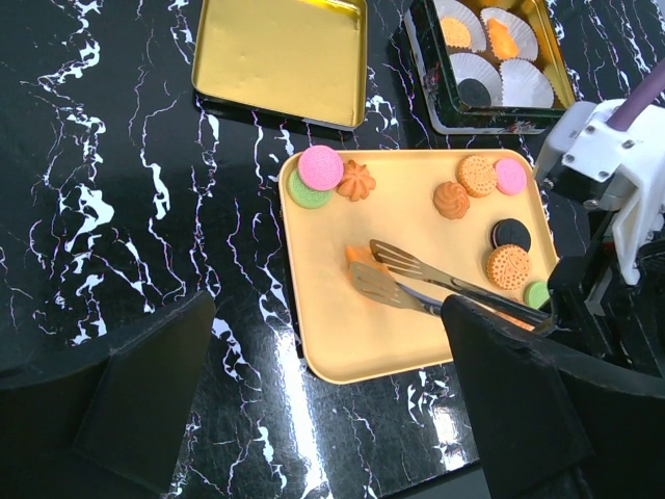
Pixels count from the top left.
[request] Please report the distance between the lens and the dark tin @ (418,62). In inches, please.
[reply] 18.4 inches
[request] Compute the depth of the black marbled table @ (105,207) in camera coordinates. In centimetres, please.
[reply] 34.0 centimetres
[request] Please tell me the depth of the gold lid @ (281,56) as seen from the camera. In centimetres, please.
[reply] 42.7 centimetres
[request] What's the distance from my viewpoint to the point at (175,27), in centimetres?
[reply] 40.0 centimetres
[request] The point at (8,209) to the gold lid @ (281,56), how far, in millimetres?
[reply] 288 millimetres
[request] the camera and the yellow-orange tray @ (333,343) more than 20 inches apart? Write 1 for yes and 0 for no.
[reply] 0
